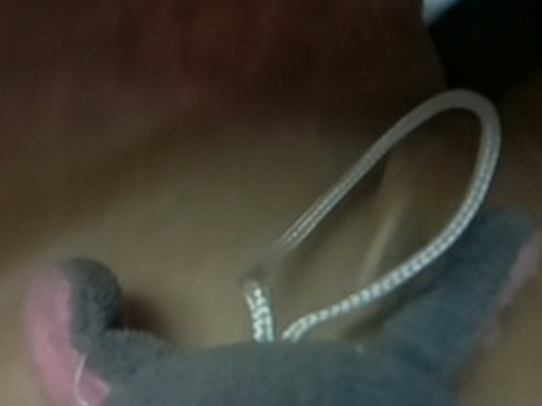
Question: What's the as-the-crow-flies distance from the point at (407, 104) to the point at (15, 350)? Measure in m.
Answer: 0.070 m

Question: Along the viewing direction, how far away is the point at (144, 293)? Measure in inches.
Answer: 3.8 in

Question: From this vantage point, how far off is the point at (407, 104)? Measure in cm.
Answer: 10.7 cm

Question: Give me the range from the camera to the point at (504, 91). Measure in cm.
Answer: 10.6 cm

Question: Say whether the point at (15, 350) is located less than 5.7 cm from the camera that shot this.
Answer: no

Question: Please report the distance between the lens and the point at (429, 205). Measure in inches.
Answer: 4.0 in

